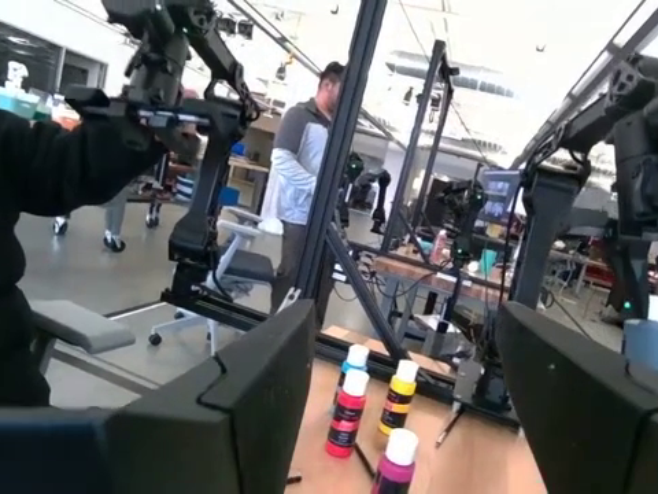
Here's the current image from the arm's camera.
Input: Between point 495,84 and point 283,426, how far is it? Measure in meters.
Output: 5.346 m.
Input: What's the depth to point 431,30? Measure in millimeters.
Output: 4472 mm.
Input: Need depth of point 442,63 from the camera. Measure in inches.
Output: 88.8 in.
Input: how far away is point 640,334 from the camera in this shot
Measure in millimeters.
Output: 389 mm.
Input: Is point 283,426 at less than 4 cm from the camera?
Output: No.
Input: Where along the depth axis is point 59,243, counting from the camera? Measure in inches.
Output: 159.2 in.
